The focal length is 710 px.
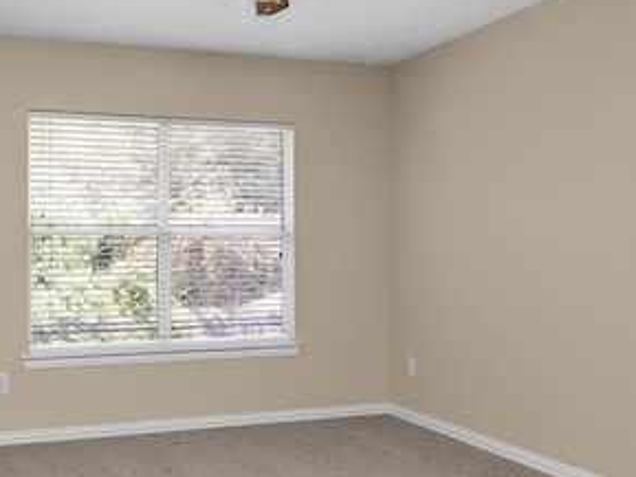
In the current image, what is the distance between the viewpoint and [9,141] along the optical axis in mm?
3982

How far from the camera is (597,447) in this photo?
12.2ft

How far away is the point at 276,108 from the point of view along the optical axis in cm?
488

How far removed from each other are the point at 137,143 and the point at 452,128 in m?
1.98

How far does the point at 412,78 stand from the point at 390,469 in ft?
8.61

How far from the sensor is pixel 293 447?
13.7 ft

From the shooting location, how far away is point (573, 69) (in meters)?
3.91

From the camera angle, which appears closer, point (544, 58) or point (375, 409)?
point (544, 58)

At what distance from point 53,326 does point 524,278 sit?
2.73m

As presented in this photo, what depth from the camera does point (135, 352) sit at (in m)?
4.30

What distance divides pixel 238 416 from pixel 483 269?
1.78 meters

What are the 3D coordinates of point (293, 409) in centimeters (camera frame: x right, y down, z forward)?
(-18, 117, 483)

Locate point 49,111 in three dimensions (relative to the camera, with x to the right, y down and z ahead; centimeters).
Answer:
(-162, -78, 411)

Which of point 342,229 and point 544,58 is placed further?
point 342,229

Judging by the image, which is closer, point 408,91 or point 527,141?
point 527,141

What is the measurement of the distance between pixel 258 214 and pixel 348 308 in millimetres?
931

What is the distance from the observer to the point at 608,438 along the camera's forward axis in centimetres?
367

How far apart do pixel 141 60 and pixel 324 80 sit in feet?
4.28

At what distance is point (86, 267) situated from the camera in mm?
4221

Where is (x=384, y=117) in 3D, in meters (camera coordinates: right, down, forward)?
(0.43, -0.85, 5.27)

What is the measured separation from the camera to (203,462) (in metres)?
3.76
